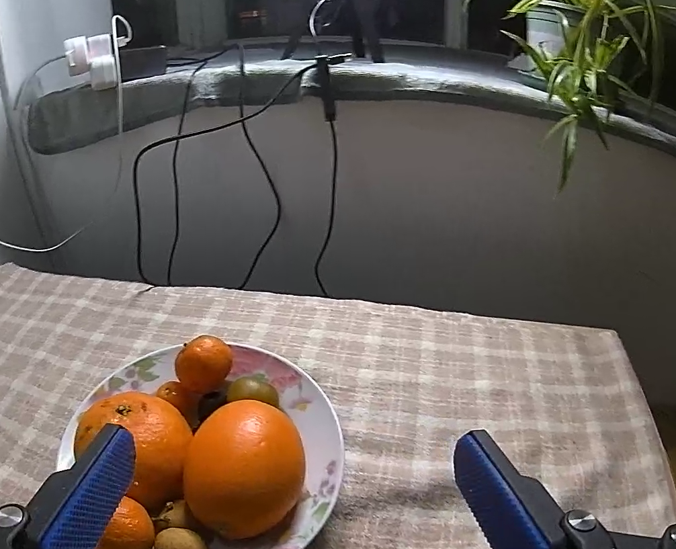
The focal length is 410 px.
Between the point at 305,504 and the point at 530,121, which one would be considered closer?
the point at 305,504

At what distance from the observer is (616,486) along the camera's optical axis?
22.0cm

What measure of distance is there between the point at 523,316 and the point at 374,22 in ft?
1.371

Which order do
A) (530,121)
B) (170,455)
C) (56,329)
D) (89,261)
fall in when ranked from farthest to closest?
(89,261)
(530,121)
(56,329)
(170,455)

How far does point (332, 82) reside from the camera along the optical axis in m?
0.387

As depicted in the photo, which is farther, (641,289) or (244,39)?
(244,39)

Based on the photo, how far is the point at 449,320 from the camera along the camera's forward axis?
14.54 inches

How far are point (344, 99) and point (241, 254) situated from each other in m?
0.242

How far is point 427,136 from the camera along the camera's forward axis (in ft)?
1.372

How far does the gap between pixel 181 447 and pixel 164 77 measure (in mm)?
415

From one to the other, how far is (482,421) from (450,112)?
301 millimetres

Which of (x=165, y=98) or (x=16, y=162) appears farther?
(x=16, y=162)

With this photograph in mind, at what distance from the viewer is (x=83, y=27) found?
562mm

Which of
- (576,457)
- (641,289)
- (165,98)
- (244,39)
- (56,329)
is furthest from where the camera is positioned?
(244,39)

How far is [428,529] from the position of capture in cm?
20.7

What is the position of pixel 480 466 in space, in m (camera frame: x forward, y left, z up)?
(0.094, -0.038, -0.048)

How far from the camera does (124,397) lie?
21.0 cm

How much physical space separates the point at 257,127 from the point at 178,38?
842mm

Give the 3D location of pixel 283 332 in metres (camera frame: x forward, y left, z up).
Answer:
(0.349, 0.046, -0.049)

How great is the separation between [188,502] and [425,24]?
1.205 m

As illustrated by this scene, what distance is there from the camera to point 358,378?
0.308 meters

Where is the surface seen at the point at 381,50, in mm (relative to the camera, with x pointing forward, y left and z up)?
(447, -58, 271)

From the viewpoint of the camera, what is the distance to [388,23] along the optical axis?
40.33 inches
